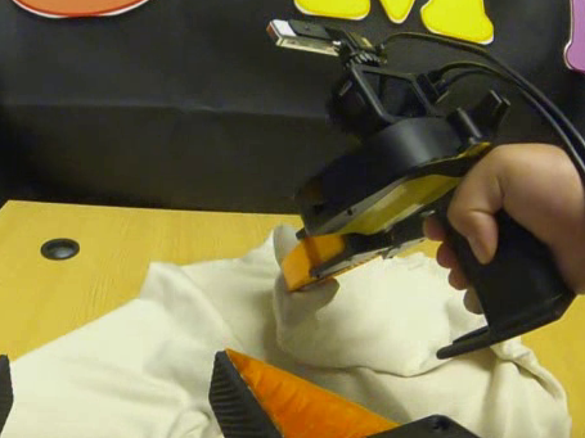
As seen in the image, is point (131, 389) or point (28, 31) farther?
point (28, 31)

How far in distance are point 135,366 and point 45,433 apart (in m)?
0.112

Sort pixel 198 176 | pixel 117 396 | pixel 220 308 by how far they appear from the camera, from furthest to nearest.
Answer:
pixel 198 176 → pixel 220 308 → pixel 117 396

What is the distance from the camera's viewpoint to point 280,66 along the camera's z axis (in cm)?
55.2

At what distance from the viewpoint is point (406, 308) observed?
0.477 metres

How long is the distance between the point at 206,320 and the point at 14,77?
0.490m

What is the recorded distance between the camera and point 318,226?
0.589ft

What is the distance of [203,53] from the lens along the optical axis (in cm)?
52.7

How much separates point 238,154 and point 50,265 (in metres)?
0.326

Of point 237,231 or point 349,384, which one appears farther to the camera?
point 237,231

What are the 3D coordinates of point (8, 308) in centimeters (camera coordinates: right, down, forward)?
(-30.4, 12.3, 36.6)

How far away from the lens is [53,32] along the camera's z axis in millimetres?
462

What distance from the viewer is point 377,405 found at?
0.342 m

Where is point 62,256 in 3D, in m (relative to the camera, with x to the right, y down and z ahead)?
(-0.300, 0.061, 0.480)

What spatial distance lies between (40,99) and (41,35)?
0.378 feet

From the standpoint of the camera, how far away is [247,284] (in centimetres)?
48.1

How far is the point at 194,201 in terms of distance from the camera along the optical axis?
638 mm

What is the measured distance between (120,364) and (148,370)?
0.028m

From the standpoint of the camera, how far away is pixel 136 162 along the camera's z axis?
1.928 ft

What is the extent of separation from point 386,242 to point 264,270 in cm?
29.5

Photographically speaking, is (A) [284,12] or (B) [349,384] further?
(A) [284,12]

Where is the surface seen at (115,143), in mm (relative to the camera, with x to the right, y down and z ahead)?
(-262, -131, 565)

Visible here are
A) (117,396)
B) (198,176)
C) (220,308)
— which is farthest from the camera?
(198,176)
